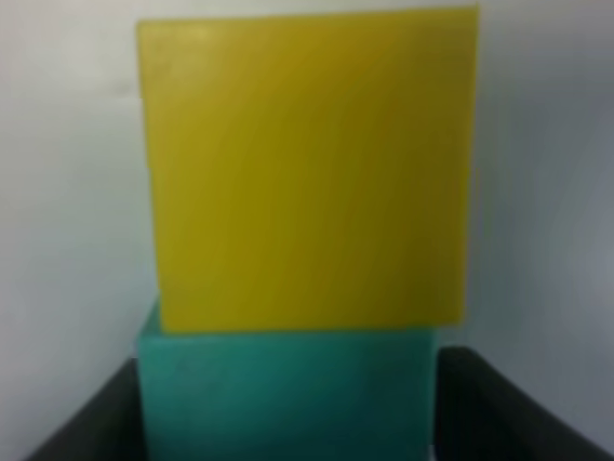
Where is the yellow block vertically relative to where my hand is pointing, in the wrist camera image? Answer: 2.0 in up.
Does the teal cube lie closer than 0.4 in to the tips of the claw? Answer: No.
